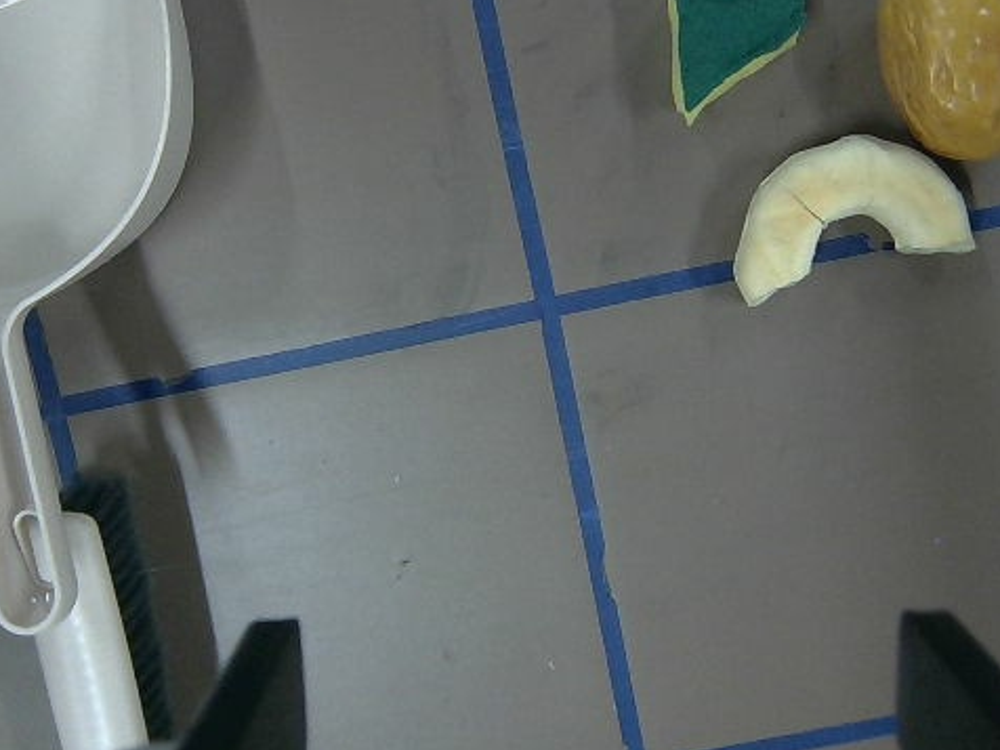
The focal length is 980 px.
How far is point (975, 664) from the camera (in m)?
0.127
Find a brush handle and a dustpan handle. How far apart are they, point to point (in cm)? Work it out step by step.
Brush handle: at (85, 652), depth ≈ 42.1 cm
Dustpan handle: at (5, 442), depth ≈ 39.8 cm
Offset in the image plane ≈ 9.7 cm
Depth offset = 42.1 - 39.8 = 2.3 cm
Straight-line distance = √(offset in the image plane² + depth offset²) = √(9.7² + 2.3²) = 10.0 cm
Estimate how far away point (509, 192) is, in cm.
45.5
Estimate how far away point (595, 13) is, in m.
0.445
